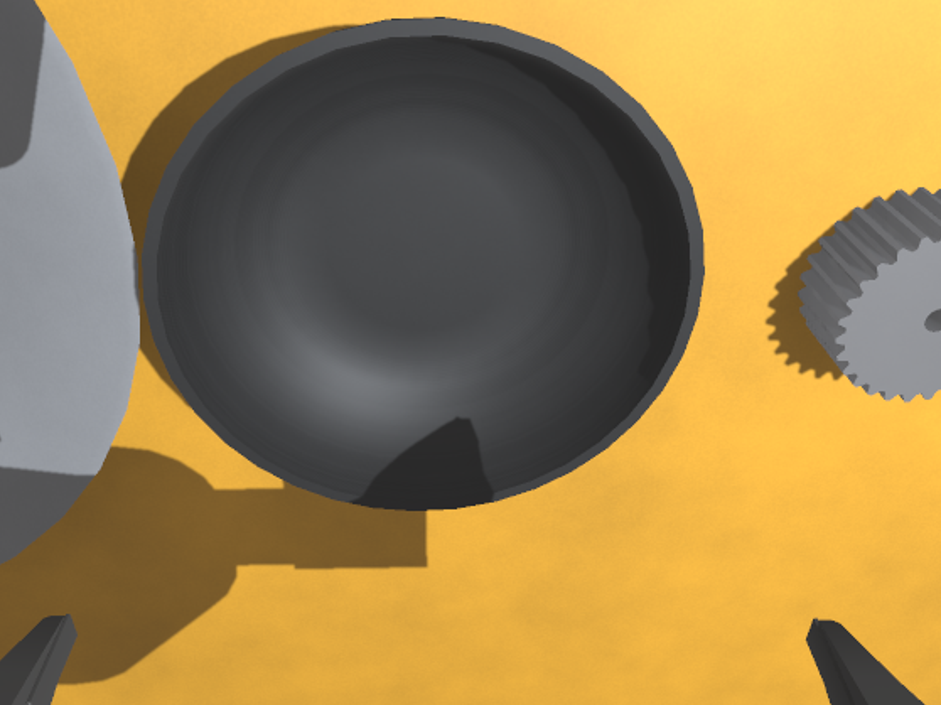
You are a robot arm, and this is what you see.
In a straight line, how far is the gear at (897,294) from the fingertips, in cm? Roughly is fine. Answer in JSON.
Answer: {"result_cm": 14}
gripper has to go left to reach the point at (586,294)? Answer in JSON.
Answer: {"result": false}
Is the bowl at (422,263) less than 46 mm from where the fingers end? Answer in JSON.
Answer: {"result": false}
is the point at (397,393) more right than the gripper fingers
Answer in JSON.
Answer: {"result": false}
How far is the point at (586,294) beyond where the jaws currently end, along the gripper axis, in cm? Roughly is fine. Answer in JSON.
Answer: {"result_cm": 11}
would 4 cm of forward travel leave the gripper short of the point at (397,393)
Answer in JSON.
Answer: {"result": true}
